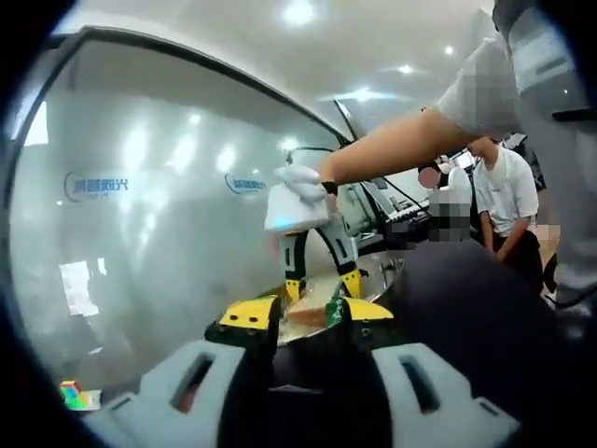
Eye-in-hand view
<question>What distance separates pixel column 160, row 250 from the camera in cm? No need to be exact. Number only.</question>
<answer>45</answer>
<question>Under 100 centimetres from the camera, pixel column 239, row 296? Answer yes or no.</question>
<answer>Yes</answer>
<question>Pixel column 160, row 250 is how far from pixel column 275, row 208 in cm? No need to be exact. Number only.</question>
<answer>47</answer>
